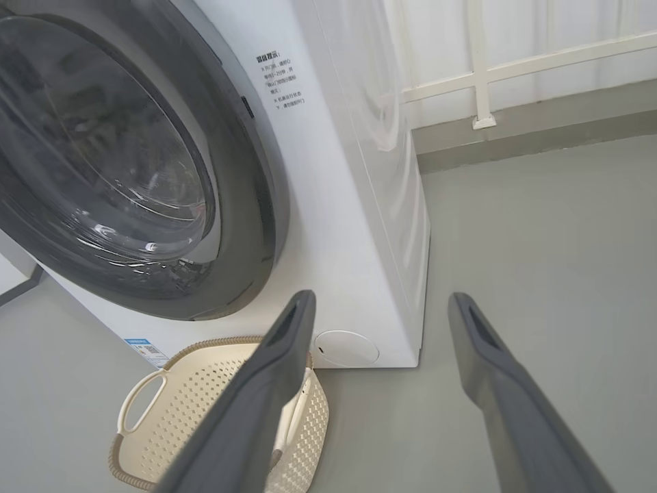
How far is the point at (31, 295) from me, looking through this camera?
140.9 centimeters
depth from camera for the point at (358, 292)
44.9 centimeters
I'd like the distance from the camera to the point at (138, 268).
50.6 centimeters
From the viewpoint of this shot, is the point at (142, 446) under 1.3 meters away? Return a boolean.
true
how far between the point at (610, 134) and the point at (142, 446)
127.6 centimeters
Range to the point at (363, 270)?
42.0 centimeters
